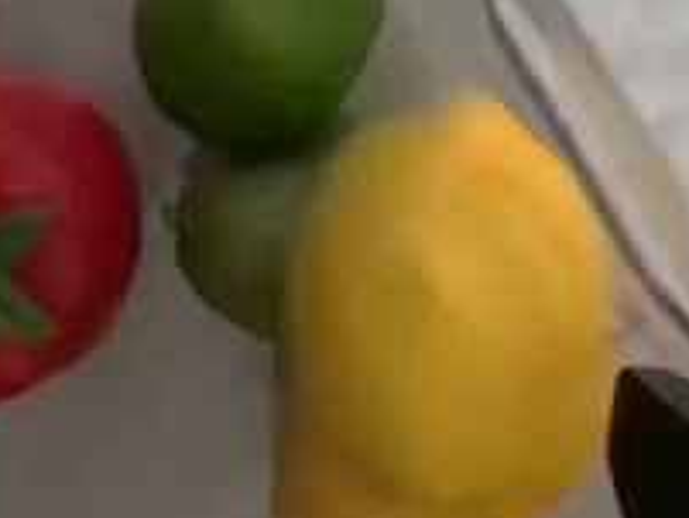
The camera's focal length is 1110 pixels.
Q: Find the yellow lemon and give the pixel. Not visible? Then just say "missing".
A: column 440, row 327
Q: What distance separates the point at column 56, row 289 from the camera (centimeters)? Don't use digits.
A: nineteen centimetres
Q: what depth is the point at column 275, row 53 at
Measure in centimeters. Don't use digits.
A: eighteen centimetres
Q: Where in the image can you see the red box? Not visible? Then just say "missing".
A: missing
